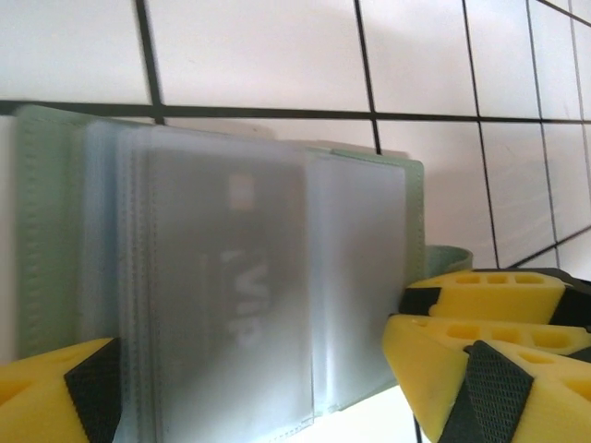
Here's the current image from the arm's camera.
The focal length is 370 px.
Roughly how much farther back than point (71, 426) is point (302, 377)? Tell me briefly.
Answer: 5.7 centimeters, approximately.
Roughly how much farther back than point (177, 389) is point (331, 365)? Tell me briefly.
Answer: 3.3 centimeters, approximately.
Roughly how much farther back than point (101, 209) is point (245, 141)? Tell me briefly.
Answer: 2.9 centimeters, approximately.
Compute the depth of point (23, 150) in camera coordinates. Tell me briefly.
Answer: 9.2 centimeters from the camera.
What is the direct line distance between point (302, 377) and point (331, 365)? Tell me briefly.
Answer: Around 1.4 centimeters, point to point.
Point (23, 150) is how far from point (177, 389)? Tell me briefly.
Answer: 7.6 centimeters or so.
Could you tell me how far apart point (101, 209) and point (245, 141) really are? Tell me briefly.
Answer: Approximately 5.2 centimeters.
